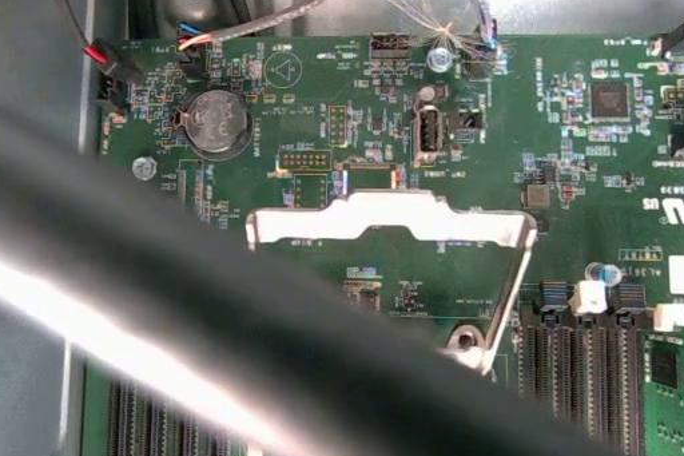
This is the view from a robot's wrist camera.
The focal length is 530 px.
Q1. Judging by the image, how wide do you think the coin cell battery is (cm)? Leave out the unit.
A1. 2.1

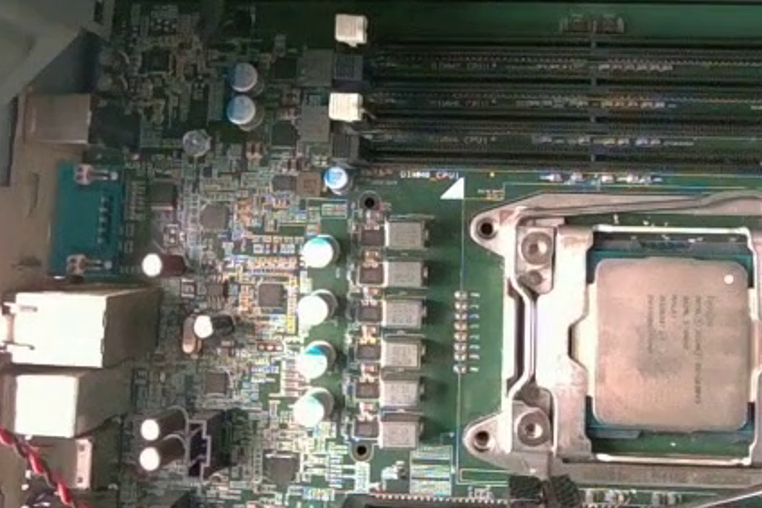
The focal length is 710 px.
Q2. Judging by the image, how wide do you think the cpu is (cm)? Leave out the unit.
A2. 4.4

